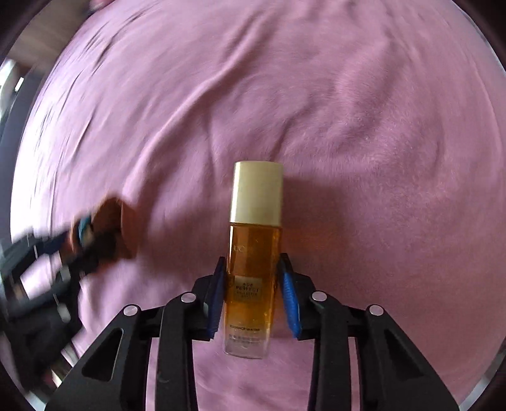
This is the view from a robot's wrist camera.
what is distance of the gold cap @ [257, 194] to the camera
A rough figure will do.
10 centimeters.
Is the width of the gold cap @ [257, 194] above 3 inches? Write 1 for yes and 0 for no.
0
